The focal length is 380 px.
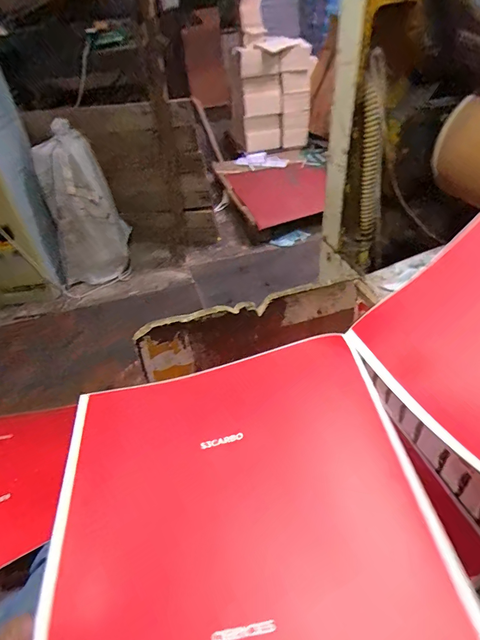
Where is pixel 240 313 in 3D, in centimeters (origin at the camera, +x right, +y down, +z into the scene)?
(0.2, -1.5, 80.8)

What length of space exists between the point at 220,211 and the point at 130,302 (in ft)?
2.96

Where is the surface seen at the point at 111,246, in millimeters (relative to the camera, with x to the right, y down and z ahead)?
(-566, -325, 1694)

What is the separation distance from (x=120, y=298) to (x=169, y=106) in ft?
2.52

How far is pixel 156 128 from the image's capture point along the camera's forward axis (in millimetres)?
1480

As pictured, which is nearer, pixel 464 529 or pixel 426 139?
pixel 464 529

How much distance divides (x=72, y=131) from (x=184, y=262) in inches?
25.89

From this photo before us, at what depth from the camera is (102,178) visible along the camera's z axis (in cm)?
147.6

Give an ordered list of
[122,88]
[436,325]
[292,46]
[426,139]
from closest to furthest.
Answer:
[436,325]
[426,139]
[122,88]
[292,46]

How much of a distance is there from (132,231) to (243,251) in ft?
1.73

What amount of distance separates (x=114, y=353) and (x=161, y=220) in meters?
0.66

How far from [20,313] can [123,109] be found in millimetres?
889

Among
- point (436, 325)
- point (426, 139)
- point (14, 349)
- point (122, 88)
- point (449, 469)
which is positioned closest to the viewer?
point (436, 325)

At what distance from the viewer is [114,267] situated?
5.641 ft

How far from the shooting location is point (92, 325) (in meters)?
1.57

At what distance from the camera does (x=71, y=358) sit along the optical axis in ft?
4.98

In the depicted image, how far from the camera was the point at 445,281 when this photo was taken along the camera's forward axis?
2.015 ft

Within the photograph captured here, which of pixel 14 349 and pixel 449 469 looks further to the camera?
pixel 14 349

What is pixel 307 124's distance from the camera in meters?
2.37

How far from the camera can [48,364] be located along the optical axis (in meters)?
1.52

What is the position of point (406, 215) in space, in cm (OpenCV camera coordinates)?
(39.0, -24.5, 90.0)

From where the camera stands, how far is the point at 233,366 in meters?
0.66

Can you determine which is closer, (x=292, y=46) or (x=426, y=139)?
(x=426, y=139)
